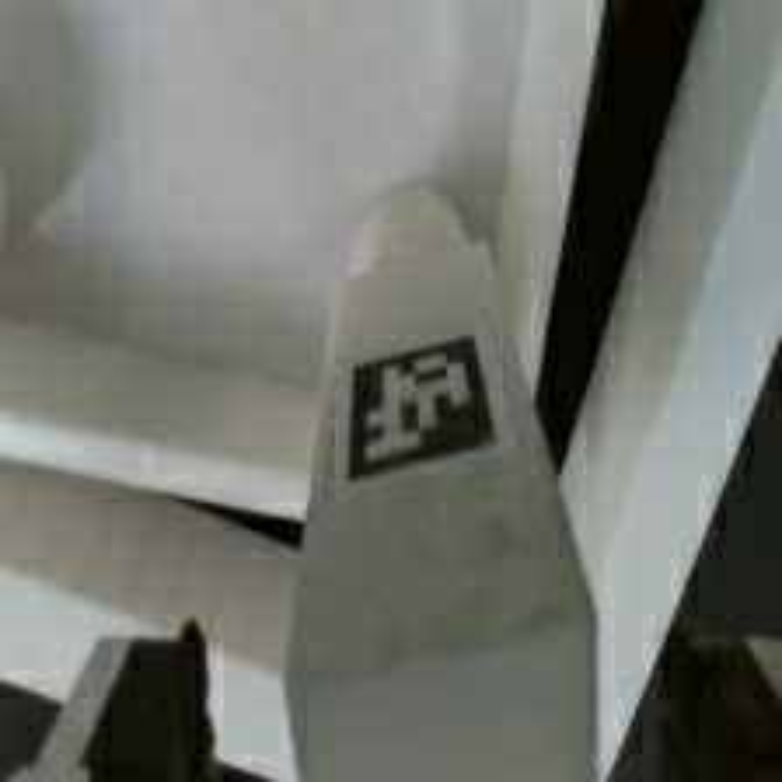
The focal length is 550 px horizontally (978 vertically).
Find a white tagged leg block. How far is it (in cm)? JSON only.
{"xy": [445, 630], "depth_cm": 5.2}
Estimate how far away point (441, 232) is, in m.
0.13
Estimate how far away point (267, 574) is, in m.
0.15
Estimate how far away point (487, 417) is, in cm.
7.2
